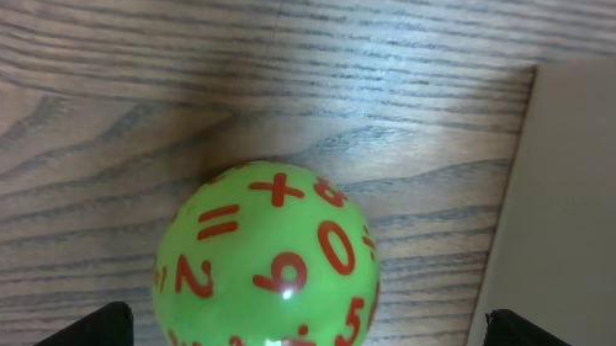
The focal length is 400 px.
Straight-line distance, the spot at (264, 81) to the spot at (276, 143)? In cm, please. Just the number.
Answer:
2.2
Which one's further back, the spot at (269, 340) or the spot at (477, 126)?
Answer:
spot at (477, 126)
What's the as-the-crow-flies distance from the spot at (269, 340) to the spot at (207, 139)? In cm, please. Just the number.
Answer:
8.0
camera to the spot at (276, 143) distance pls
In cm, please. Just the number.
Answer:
14.6
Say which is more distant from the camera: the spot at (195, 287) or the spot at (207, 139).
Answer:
spot at (207, 139)
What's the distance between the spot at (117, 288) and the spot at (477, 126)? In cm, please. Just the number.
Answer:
15.0
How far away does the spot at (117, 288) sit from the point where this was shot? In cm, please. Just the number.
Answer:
15.3
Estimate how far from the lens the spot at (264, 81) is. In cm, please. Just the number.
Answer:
14.2
